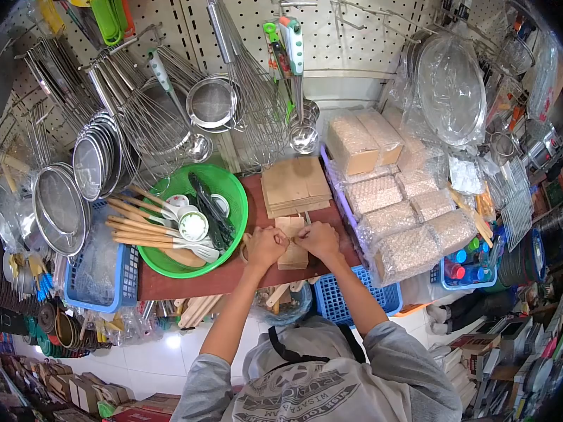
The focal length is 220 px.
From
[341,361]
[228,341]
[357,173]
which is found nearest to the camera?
[341,361]

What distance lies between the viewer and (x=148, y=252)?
0.516 meters

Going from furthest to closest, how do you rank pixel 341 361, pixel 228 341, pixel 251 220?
pixel 251 220 → pixel 228 341 → pixel 341 361

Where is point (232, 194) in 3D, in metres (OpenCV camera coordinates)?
(-0.146, -0.050, 0.638)

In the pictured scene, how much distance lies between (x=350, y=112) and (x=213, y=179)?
0.456 meters

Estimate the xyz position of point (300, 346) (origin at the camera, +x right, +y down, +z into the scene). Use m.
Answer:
(0.046, 0.302, 0.412)

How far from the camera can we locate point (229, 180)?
2.018 feet

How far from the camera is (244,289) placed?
413mm

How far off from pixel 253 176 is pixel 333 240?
1.345ft

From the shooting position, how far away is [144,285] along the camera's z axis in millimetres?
585

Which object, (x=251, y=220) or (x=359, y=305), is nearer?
(x=359, y=305)

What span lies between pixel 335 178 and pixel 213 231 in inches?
14.74

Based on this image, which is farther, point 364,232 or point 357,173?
point 357,173

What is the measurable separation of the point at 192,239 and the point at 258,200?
0.261 metres

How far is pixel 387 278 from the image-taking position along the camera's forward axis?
1.267 feet

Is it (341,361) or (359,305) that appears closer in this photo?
(341,361)

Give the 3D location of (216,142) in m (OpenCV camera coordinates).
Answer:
(-0.190, -0.204, 0.599)

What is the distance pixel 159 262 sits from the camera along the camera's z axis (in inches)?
20.22

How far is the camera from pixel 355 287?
426 mm

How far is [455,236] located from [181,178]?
786mm

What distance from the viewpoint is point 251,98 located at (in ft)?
1.515

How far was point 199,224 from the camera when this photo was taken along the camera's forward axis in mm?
601

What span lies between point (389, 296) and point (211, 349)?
965 millimetres
